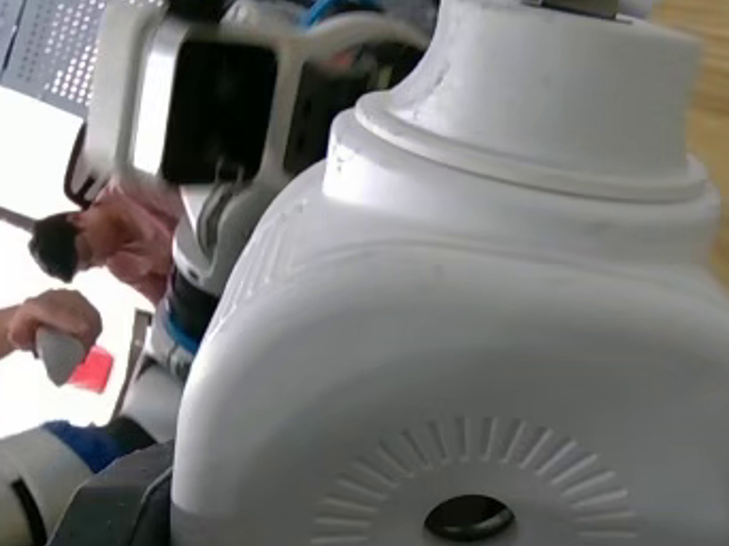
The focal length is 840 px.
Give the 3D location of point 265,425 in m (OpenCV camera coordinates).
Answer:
(-0.008, 0.013, 0.068)

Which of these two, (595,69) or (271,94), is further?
(271,94)

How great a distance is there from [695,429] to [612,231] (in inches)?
0.71

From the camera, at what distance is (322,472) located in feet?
0.228

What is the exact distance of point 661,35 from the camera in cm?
6.7

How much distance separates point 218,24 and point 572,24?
171 mm

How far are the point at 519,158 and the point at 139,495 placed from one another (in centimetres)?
4.6

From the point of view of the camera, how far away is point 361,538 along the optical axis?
7.4 cm

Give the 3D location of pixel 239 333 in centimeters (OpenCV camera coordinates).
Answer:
(-1.0, 0.5, 6.8)

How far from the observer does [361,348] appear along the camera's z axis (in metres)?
0.066

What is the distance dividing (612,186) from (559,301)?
0.011 m

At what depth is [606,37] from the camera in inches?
2.60

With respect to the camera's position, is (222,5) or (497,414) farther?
(222,5)

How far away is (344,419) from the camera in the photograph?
0.067m

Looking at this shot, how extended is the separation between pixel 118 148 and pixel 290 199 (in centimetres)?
13.5

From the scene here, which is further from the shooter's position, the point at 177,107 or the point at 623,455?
the point at 177,107

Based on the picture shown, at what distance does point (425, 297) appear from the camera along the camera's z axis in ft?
0.213

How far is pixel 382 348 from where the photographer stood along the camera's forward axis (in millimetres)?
66

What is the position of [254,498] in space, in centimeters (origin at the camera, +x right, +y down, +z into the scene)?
(-0.9, 1.9, 7.0)

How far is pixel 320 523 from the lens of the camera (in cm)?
7.2
